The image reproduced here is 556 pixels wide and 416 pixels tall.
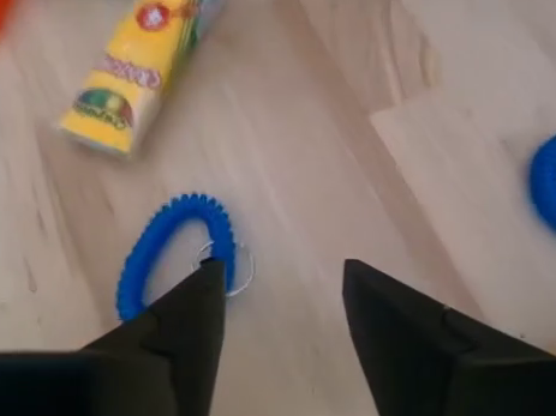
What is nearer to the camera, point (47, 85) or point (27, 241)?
point (27, 241)

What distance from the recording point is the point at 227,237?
15.4cm

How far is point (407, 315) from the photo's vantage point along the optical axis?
0.237ft

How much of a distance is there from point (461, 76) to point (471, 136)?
31 mm

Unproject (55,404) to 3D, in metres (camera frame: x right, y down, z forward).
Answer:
(-0.020, 0.018, 0.034)

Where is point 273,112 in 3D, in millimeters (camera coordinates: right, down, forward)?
(-3, -43, 176)

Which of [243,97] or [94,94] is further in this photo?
[243,97]

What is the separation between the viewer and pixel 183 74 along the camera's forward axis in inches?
7.06

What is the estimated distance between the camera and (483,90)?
18.3 cm

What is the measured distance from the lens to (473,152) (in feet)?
0.572

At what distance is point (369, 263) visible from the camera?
15.9 centimetres

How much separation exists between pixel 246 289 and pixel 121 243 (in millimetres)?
55

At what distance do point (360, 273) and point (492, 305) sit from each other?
92 millimetres

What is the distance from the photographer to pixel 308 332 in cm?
15.0

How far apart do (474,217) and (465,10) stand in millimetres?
105

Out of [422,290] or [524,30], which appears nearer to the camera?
[422,290]

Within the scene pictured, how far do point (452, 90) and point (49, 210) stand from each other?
18.6 cm

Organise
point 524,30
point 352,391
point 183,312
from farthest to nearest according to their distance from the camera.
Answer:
point 524,30
point 352,391
point 183,312

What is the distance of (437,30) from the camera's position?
192mm

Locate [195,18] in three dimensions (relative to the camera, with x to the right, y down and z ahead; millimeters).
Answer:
(-37, -84, 169)

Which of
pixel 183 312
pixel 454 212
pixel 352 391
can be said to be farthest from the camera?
pixel 454 212

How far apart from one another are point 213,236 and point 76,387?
0.400 ft

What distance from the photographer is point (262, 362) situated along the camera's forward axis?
14.6 centimetres
